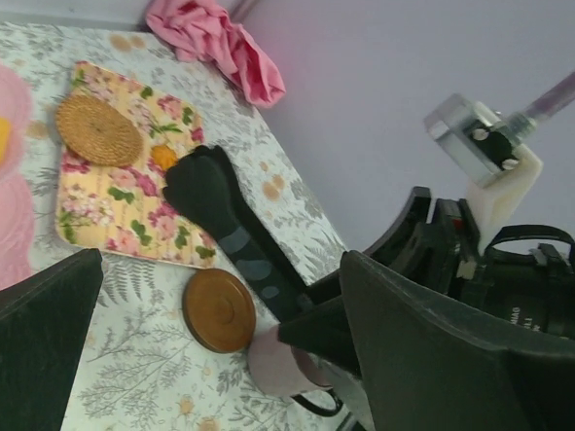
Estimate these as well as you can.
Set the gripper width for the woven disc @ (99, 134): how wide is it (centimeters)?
Maybe 11.6 cm.

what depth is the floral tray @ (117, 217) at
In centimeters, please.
51.5 cm, roughly.

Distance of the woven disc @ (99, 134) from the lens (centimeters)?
Roughly 54.4 cm.

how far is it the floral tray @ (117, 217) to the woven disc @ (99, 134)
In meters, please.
It comes to 0.114 m.

